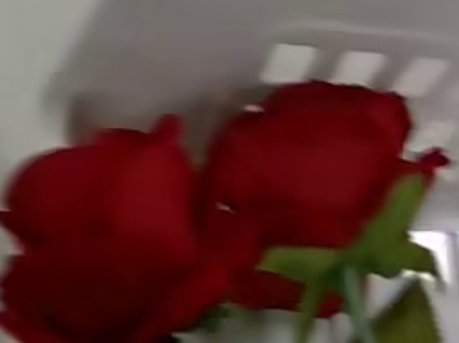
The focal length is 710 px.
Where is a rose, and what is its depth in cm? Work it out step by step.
Position in the image: (118, 237)
Edge pixels: (61, 151), (153, 341)
Apparent size = √((153 - 61)² + (341 - 151)²) = 211 px
Actual size ≈ 5.9 cm
Depth = focal length × actual size / apparent size = 710 × 5.9 / 211 = 19.9 cm
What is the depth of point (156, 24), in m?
0.228
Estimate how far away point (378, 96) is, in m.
0.249
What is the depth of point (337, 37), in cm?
23.2
